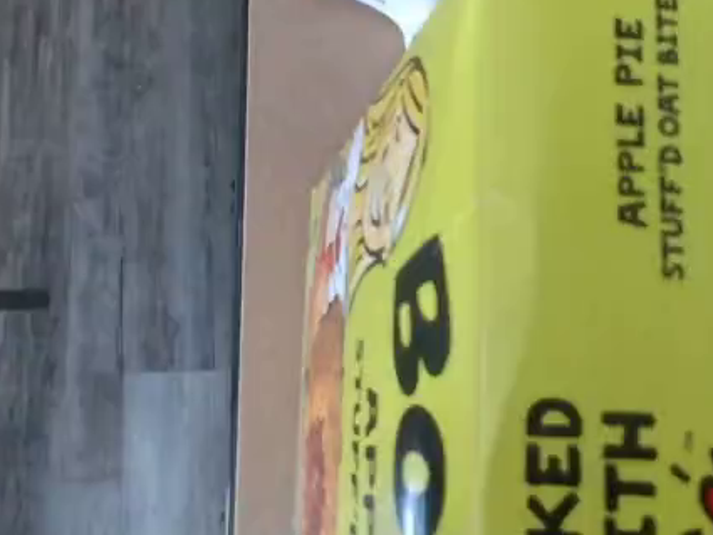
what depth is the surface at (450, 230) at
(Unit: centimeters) 13.3 centimeters
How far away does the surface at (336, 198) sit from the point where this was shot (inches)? 9.0 inches
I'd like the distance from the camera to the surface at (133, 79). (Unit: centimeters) 102.7 centimeters
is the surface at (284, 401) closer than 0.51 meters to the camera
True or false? true
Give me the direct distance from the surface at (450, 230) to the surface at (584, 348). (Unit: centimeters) 2.3 centimeters
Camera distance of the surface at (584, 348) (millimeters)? 124 millimeters
